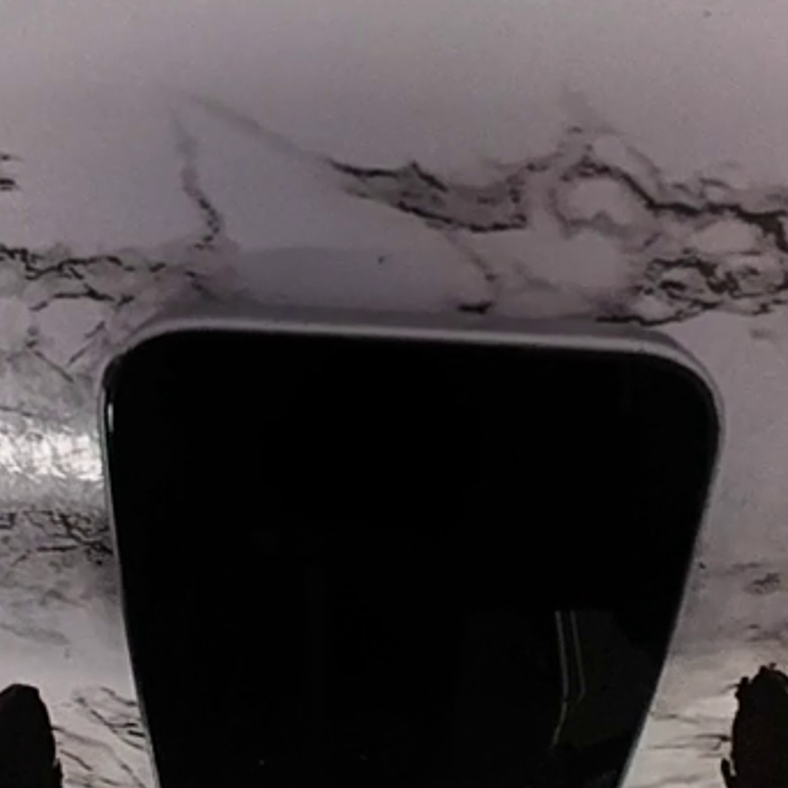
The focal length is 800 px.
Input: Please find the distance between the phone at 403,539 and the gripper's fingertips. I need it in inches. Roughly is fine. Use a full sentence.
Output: From the end effector fingertips to the phone at 403,539 it is 1 inch.
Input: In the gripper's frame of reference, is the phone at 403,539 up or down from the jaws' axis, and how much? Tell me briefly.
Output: You'd move 1.0 inches up.
